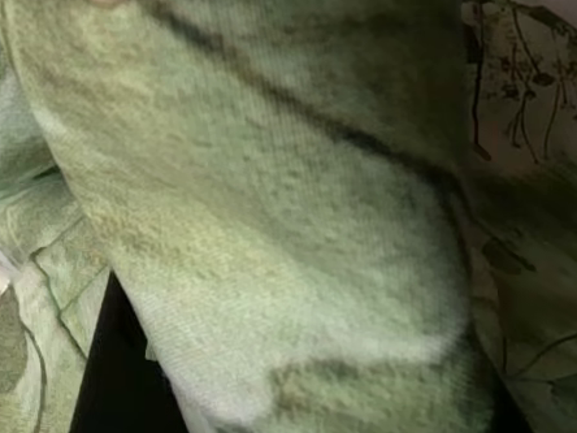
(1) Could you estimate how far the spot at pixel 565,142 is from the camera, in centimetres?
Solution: ~37.3cm.
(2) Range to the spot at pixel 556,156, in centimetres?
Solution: ~37.1cm.
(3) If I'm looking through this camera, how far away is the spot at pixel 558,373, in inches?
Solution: ~13.1in.
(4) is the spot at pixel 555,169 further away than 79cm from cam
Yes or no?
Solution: No.
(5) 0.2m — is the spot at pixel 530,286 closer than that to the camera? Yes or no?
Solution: No.
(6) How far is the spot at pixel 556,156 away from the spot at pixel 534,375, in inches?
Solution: ~3.8in.
